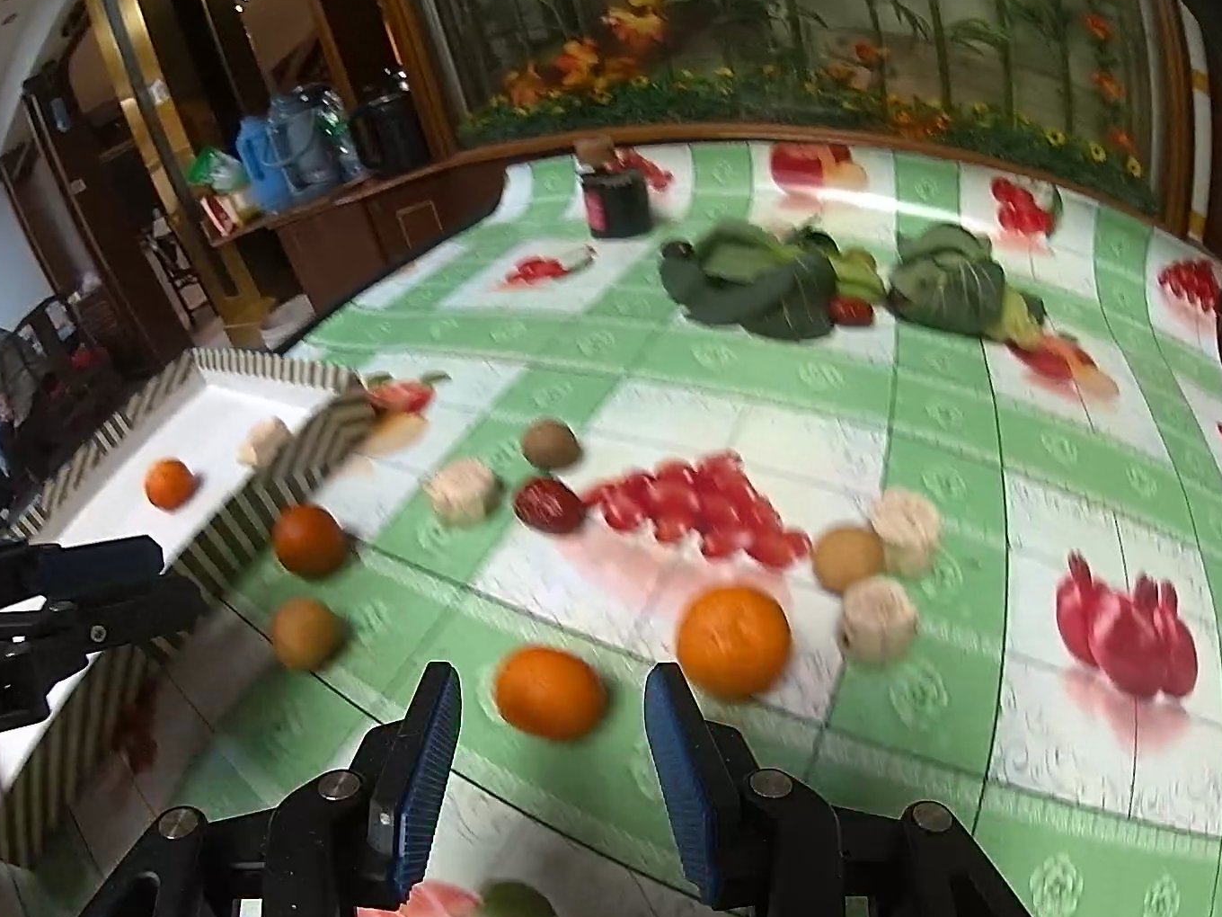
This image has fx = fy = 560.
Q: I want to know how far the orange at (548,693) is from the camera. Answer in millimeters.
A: 145 millimeters.
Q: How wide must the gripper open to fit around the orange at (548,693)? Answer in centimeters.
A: 3.3 centimeters.
